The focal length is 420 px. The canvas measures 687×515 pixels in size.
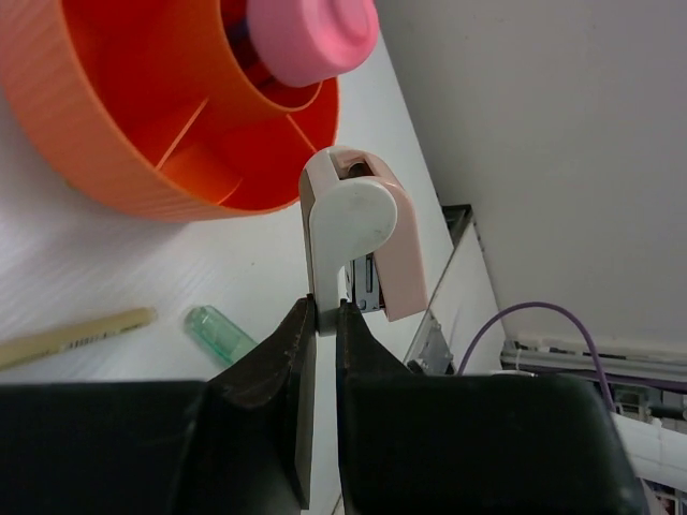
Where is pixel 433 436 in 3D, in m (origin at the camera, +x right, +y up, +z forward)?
(0.006, -0.013, 0.031)

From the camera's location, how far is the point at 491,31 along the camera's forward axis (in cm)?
49.6

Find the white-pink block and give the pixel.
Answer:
(354, 231)

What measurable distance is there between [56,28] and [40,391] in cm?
14.7

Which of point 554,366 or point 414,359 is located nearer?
point 414,359

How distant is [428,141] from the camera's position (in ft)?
2.055

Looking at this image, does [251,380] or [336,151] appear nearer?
[251,380]

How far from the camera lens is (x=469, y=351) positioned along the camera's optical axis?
634 mm

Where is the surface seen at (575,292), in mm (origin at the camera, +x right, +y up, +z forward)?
(375, -56, 685)

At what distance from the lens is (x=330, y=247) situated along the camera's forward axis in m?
0.124

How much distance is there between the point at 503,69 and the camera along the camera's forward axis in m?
0.517

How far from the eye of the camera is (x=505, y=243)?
0.688m

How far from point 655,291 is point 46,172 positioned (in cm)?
72.9

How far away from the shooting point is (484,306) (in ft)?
2.371

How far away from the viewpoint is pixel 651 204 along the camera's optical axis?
536mm

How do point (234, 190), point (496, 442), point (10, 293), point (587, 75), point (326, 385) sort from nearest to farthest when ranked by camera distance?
1. point (496, 442)
2. point (10, 293)
3. point (234, 190)
4. point (326, 385)
5. point (587, 75)

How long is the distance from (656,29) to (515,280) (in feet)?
1.342

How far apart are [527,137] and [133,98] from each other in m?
0.508

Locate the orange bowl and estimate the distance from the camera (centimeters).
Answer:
(97, 149), 15.9 centimeters
